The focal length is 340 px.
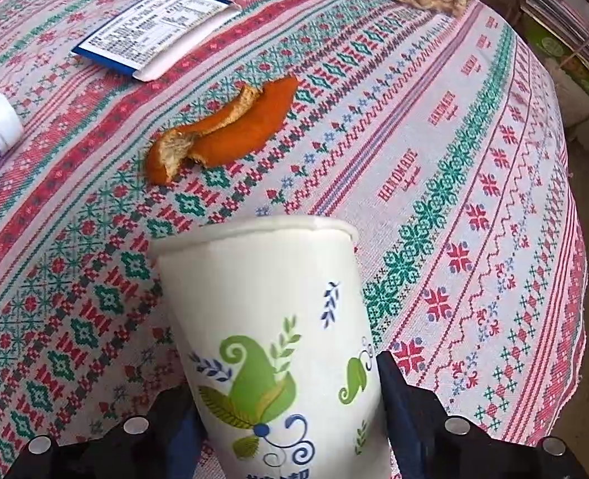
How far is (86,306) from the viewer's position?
12.4 cm

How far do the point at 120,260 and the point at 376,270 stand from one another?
11.3 cm

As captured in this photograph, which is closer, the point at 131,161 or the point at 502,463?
the point at 502,463

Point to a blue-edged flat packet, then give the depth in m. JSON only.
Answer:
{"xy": [157, 31], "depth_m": 0.167}

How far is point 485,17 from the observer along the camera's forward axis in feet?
0.948

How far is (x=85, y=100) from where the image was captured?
162 mm

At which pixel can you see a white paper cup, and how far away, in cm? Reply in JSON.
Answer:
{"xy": [276, 357], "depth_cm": 7.5}

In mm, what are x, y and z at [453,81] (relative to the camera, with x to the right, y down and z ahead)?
(115, -119, 214)

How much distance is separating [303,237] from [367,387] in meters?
0.045

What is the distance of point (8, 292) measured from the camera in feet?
0.387

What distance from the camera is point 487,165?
189 millimetres

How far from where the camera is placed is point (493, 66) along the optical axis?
239 mm

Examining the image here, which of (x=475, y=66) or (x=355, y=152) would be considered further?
(x=475, y=66)

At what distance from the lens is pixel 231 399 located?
0.075 m

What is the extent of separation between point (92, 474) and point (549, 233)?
0.261 m

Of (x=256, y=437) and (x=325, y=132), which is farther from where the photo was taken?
(x=325, y=132)

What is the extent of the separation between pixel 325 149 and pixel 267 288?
0.378 feet

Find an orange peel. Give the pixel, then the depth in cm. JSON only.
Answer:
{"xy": [227, 132], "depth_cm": 14.6}

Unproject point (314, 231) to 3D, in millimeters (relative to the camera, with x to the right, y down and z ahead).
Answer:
(5, -2, 81)

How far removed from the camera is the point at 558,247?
0.183 meters
